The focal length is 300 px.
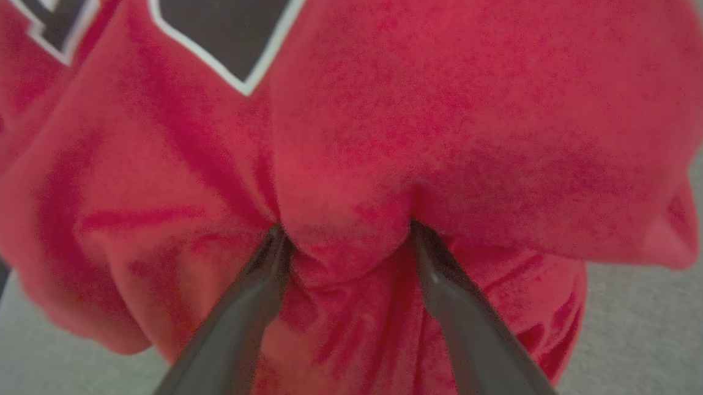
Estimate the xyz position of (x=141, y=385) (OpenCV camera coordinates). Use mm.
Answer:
(-93, 84, 135)

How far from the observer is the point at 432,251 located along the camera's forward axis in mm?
88

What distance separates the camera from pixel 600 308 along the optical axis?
0.13 meters

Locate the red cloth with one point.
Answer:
[485, 90]

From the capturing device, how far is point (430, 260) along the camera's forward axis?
8.6 centimetres

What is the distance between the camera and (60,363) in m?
0.14

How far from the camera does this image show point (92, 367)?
0.457ft

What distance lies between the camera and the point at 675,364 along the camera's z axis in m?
0.12

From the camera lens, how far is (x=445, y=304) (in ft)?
0.25

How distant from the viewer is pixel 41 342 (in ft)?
0.47
